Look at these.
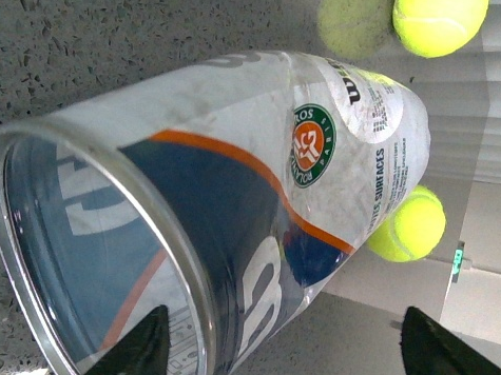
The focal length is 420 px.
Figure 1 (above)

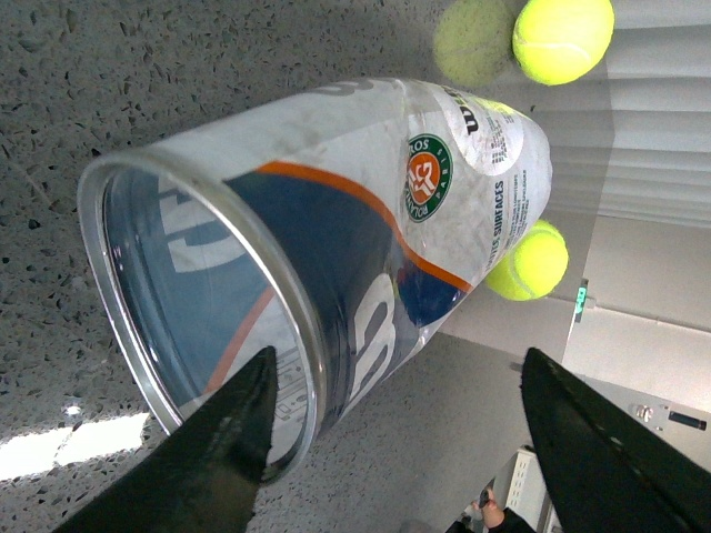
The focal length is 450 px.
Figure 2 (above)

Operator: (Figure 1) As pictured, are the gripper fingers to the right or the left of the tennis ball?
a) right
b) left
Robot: b)
